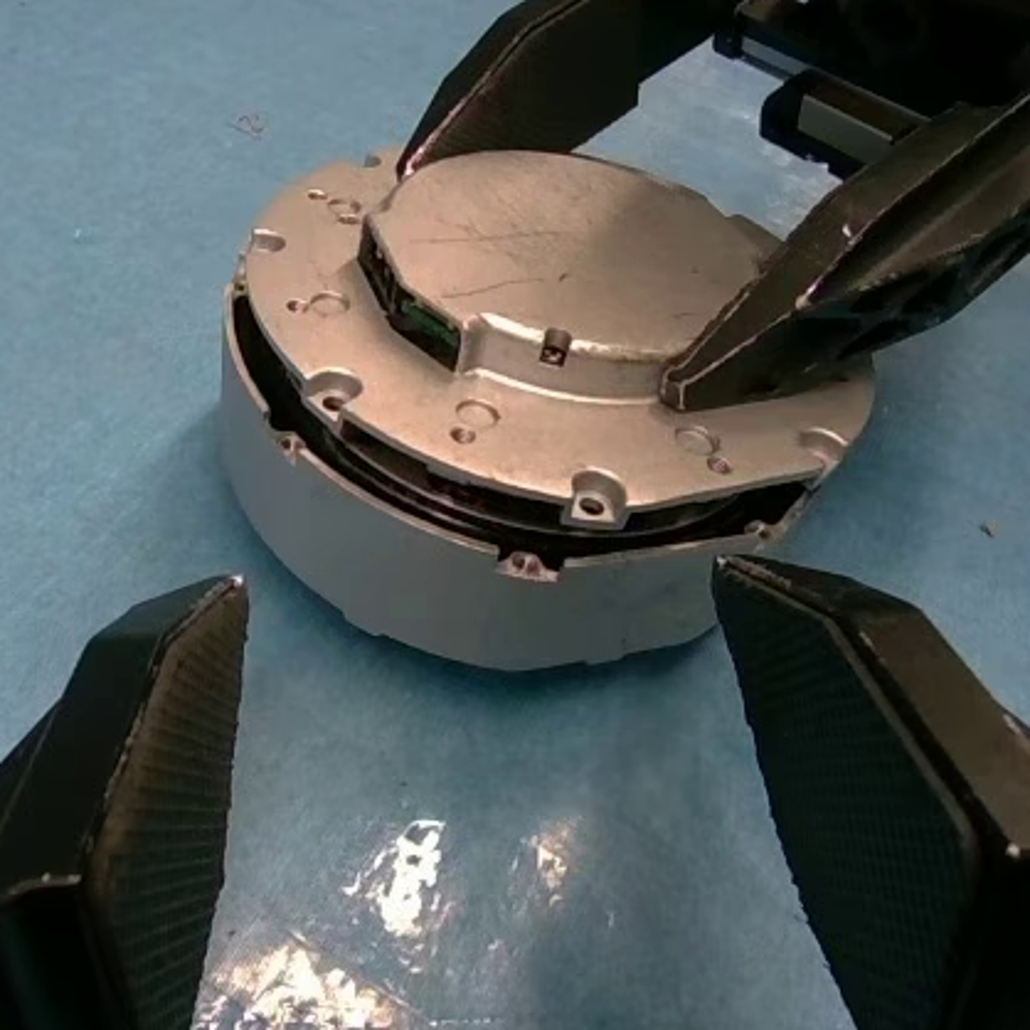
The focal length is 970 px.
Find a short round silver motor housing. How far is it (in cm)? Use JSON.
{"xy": [457, 454], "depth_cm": 11.2}
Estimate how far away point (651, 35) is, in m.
0.164
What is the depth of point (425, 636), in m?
0.127
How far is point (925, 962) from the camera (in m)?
0.067
